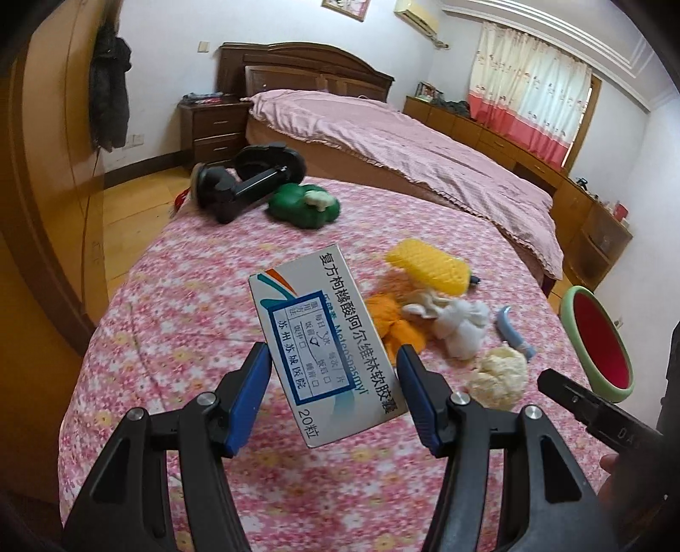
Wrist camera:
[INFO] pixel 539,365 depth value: 224 mm
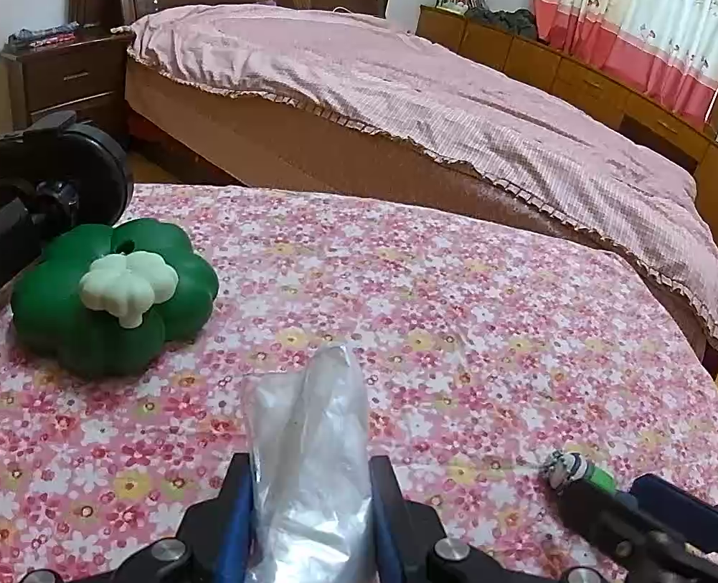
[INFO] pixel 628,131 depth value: 2395 mm
